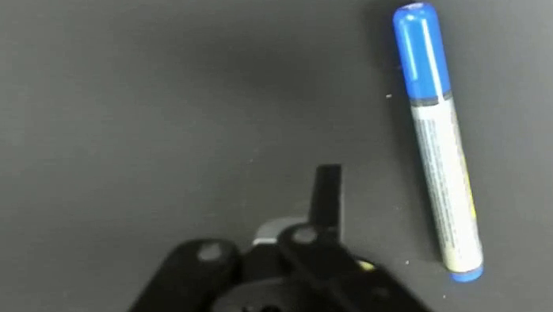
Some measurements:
<question>Where in the image do you see a marker, and how far from the camera (in meters)?</question>
<answer>(448,182), 0.25 m</answer>
<question>Distance of the point at (375,80) relative to the point at (200,277)?</question>
<answer>0.16 m.</answer>
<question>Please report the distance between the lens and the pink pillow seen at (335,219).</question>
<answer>I don't see a pink pillow.</answer>
